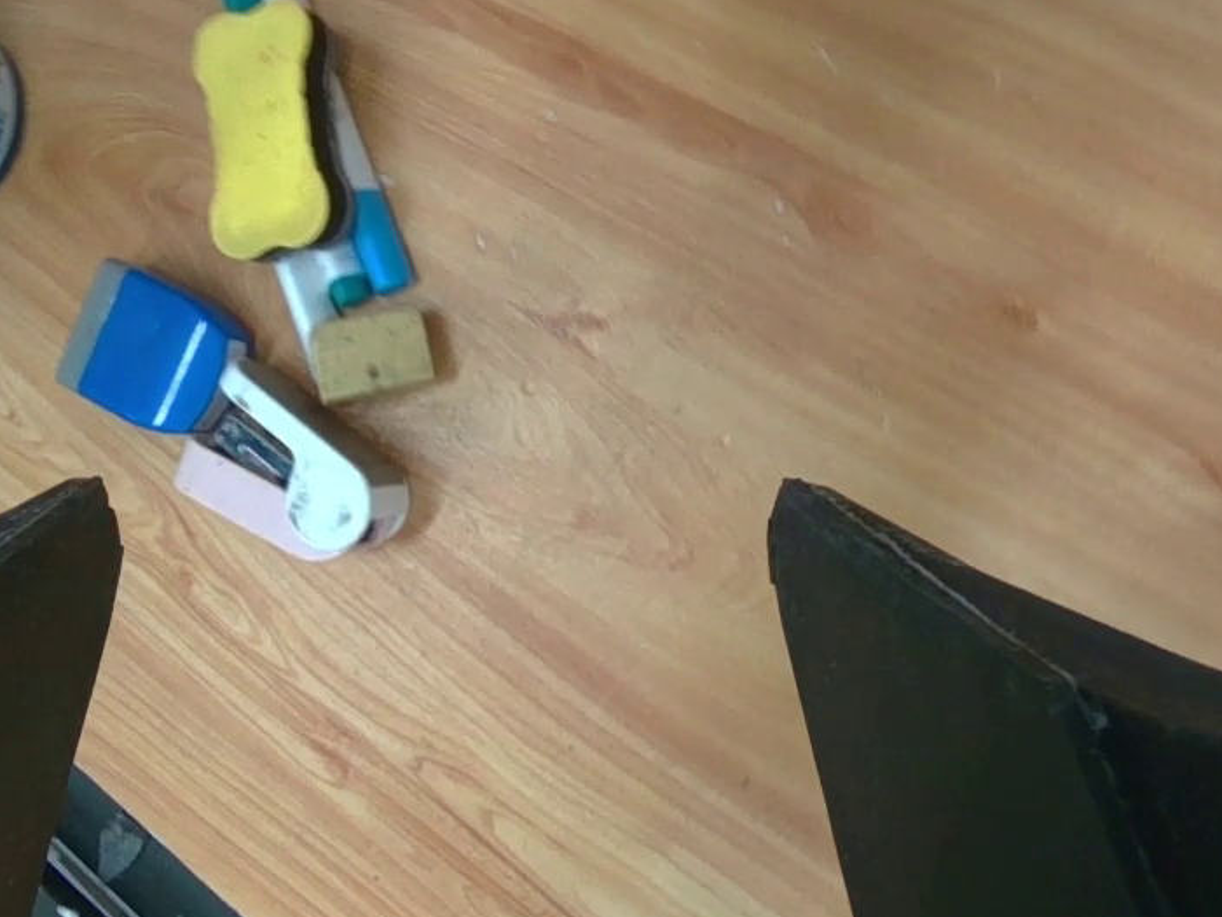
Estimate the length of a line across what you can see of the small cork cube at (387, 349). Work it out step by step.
Physical span ≈ 3.3 cm
Edges: (313, 366), (429, 341)
Apparent span = √((429 - 313)² + (366 - 341)²) = 119 px
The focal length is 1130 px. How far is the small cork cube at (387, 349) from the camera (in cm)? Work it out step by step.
Distance from the camera = focal length × physical span / apparent span = 1130 × 3.3 / 119 = 31.3 cm
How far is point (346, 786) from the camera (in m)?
0.328
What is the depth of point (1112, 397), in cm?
26.3
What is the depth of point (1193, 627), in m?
0.254
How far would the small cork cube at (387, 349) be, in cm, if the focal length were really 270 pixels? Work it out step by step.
Distance from the camera = focal length × physical span / apparent span = 270 × 3.3 / 119 = 7.5 cm
